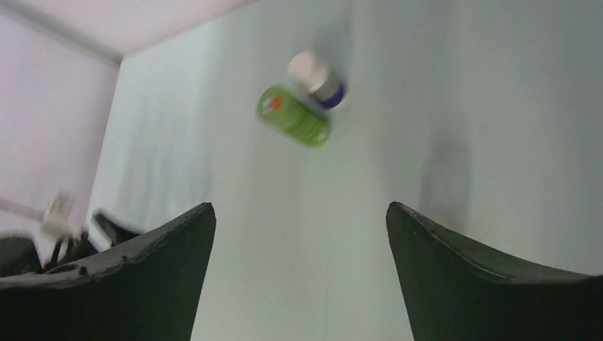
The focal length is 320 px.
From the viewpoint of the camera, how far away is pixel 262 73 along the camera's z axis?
0.562 m

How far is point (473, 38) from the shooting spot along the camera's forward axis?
1.244 feet

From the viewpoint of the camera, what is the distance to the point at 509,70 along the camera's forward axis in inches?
13.79

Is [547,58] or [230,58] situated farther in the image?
[230,58]

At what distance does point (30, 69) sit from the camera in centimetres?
74.0

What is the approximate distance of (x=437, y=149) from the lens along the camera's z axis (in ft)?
1.222

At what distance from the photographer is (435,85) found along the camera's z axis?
1.281 feet

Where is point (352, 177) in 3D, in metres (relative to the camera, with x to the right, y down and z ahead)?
(0.068, 0.010, 0.422)

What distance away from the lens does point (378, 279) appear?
14.75 inches

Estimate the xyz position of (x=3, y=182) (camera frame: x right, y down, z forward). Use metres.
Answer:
(-0.652, 0.026, 0.691)

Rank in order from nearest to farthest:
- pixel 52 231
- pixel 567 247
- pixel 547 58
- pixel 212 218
pixel 212 218
pixel 567 247
pixel 547 58
pixel 52 231

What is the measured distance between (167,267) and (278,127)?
0.310 m

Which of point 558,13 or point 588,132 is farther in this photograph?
point 558,13

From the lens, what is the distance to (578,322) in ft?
0.166

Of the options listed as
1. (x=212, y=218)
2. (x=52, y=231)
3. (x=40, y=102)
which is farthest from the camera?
(x=40, y=102)

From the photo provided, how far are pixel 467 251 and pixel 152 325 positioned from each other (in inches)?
3.51

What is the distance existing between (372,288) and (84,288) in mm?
360

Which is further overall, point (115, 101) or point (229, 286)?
point (115, 101)

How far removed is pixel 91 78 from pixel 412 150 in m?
0.869

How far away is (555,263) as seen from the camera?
0.292 metres

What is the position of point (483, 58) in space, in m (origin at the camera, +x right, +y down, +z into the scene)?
(0.212, -0.131, 0.368)

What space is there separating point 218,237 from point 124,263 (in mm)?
469

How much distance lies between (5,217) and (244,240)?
59.1cm
